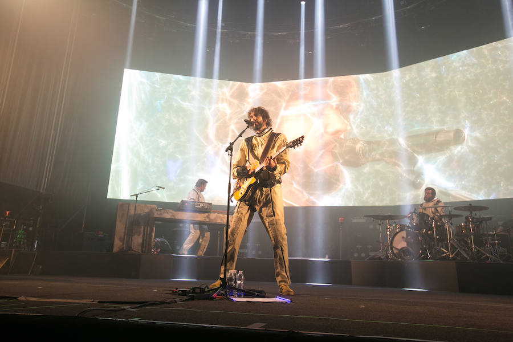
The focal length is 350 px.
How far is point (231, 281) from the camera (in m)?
3.68
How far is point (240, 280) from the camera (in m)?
3.87
